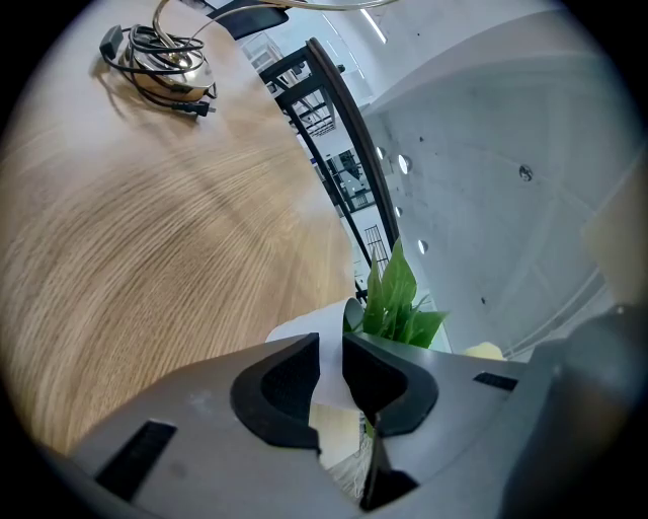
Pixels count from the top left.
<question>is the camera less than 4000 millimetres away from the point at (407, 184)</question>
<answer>no</answer>
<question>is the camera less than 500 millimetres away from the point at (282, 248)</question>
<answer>yes</answer>
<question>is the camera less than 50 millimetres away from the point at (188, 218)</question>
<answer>no</answer>
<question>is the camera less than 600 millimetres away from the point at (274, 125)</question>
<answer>yes</answer>
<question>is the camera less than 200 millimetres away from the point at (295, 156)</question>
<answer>no</answer>
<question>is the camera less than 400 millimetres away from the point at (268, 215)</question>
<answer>yes</answer>
